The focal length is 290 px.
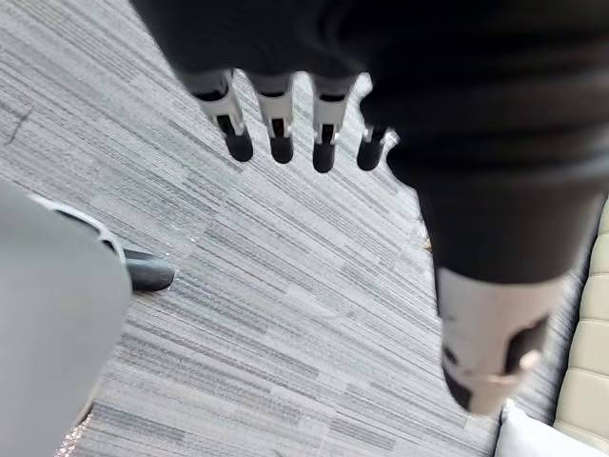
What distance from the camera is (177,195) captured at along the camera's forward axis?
54.2 cm

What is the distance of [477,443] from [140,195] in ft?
3.547

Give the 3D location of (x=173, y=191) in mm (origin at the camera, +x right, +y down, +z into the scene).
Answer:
(-259, -84, 540)

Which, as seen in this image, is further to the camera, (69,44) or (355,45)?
(69,44)

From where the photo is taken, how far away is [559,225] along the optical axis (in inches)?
2.76

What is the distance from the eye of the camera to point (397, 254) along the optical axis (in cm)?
75.7

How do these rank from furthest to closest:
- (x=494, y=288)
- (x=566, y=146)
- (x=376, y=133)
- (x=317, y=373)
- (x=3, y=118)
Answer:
(x=317, y=373) > (x=3, y=118) > (x=376, y=133) > (x=494, y=288) > (x=566, y=146)

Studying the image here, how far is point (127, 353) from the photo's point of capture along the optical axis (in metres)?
0.491

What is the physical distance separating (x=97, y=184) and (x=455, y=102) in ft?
1.937

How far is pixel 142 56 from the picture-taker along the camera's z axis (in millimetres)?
539

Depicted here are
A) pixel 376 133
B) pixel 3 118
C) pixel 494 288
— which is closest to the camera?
pixel 494 288

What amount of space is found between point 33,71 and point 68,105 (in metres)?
0.072

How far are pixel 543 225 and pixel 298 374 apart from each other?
62.8cm

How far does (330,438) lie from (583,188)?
0.732m

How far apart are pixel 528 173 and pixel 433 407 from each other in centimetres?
89.4

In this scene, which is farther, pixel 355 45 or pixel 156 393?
pixel 156 393

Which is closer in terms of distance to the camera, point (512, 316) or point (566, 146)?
point (566, 146)

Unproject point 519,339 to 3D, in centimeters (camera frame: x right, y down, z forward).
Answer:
(6.6, 3.3, 9.1)

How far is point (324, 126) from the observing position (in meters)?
0.161

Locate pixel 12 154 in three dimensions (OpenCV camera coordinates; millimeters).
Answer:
(-474, -130, 452)

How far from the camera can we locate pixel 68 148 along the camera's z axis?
48.3 cm

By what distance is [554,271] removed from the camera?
0.077 metres

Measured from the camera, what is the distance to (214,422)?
0.535 meters
